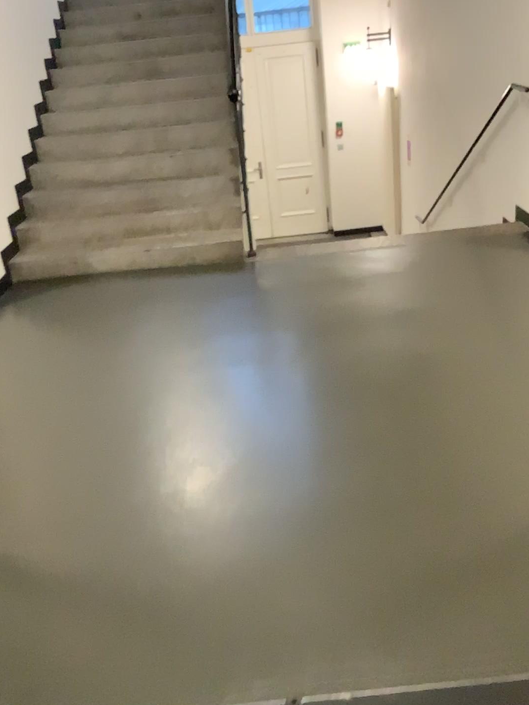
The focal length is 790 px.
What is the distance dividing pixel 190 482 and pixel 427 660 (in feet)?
3.77

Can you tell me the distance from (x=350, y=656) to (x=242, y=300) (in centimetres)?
284

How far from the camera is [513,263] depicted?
15.3 ft

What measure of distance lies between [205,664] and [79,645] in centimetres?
36

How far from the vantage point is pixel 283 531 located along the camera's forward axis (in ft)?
8.06

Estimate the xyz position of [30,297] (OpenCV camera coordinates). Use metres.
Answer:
(-1.45, -0.34, 4.97)

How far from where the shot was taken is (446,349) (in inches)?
142

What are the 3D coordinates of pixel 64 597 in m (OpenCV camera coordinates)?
(-0.57, 0.70, 2.26)

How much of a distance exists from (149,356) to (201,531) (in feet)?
4.99

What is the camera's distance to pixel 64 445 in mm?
3115

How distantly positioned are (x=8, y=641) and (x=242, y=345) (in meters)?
2.04

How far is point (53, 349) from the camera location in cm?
408

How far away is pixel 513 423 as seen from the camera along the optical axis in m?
2.91

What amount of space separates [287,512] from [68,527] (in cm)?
72

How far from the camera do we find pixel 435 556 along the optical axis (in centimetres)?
225

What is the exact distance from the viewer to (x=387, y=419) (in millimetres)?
3056

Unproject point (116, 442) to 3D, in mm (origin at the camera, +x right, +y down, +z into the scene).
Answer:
(-578, 349, 3105)

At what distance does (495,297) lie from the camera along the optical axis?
4.15 m
